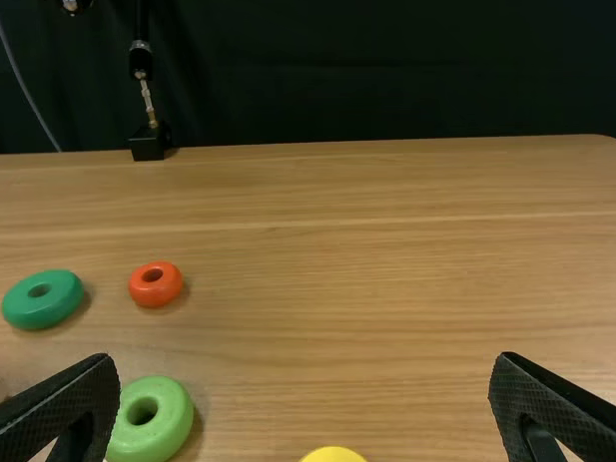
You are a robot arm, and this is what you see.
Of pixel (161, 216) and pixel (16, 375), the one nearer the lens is pixel (16, 375).
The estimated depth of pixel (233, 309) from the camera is 31.3 cm.
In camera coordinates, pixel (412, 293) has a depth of 32.3 cm.
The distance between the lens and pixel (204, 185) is 49.8 cm.
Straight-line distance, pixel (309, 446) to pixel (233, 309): 12.7 cm.
